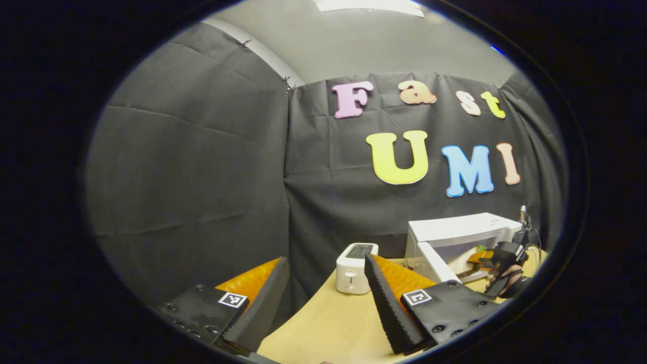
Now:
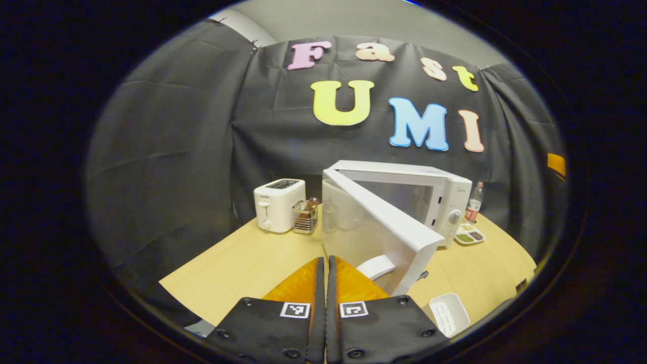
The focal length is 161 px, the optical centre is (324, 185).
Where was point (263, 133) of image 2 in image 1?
[322, 193]
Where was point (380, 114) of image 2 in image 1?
[436, 165]
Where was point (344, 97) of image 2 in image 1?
[402, 151]
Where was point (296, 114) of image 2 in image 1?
[356, 172]
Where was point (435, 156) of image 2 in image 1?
[484, 198]
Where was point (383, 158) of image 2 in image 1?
[442, 212]
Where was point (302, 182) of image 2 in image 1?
[376, 246]
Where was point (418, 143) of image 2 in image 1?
[470, 190]
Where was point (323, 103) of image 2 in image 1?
[383, 161]
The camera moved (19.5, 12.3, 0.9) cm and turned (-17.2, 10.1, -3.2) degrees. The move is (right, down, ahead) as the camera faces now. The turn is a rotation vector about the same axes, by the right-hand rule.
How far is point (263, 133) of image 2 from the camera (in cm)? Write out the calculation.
Same point in image 1: (322, 193)
Lens distortion: too large to triangulate
Estimated depth: about 85.1 cm
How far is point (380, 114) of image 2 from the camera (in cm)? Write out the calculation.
Same point in image 1: (436, 165)
Lens distortion: too large to triangulate
Estimated depth: about 76.1 cm
